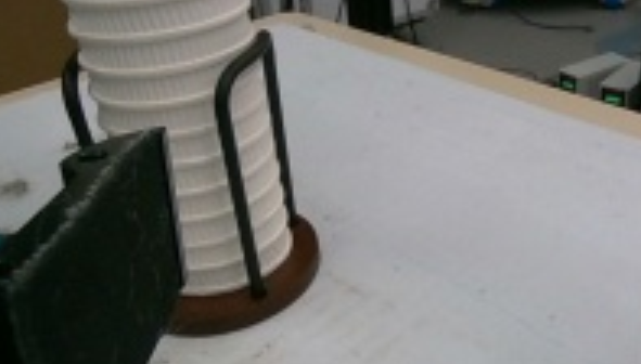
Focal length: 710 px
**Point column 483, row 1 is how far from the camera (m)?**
about 3.018 meters

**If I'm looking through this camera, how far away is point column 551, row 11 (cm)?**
about 289.4 centimeters

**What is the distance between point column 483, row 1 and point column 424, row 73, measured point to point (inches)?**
about 100.9 inches

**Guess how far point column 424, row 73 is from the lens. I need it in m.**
about 0.624 meters

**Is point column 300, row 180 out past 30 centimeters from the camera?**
yes

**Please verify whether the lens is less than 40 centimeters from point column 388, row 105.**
no

